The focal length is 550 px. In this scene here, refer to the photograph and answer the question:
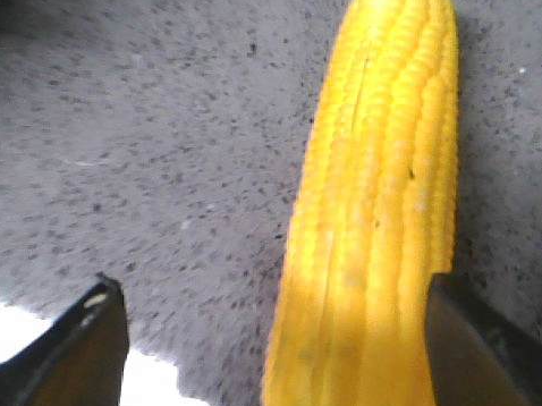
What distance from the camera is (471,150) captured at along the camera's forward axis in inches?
8.24

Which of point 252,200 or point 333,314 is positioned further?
point 252,200

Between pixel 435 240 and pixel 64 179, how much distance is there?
5.61 inches

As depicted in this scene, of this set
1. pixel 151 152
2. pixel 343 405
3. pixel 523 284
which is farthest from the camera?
pixel 151 152

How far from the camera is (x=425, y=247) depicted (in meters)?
0.162

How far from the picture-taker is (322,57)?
22.1 centimetres

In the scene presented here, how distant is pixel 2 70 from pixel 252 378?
0.161 metres

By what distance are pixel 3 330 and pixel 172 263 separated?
6.6 cm

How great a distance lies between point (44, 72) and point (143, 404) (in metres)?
0.137

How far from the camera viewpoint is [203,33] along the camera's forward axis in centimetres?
22.8

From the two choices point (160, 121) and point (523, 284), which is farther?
point (160, 121)

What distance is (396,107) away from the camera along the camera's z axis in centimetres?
16.9

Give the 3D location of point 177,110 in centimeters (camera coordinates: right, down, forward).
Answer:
(-3.8, -3.7, 22.2)

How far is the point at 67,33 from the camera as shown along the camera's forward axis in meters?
0.233

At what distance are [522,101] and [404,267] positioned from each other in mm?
97

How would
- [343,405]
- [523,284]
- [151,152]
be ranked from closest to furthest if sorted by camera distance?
1. [343,405]
2. [523,284]
3. [151,152]

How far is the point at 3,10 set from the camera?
0.238 m

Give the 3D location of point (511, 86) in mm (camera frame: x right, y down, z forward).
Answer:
(93, -45, 213)

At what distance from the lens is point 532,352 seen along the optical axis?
8.6 centimetres

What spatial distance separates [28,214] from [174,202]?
57 millimetres

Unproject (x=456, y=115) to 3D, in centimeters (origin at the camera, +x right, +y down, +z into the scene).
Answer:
(6.1, -2.9, 18.1)

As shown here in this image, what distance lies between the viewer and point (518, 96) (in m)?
0.212

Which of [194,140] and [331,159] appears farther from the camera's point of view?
[194,140]
